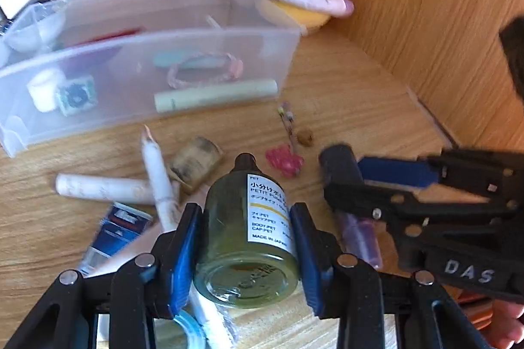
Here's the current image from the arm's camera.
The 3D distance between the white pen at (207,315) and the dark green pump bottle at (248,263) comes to 4.7 cm.
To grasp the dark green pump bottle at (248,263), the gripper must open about 3.4 cm.
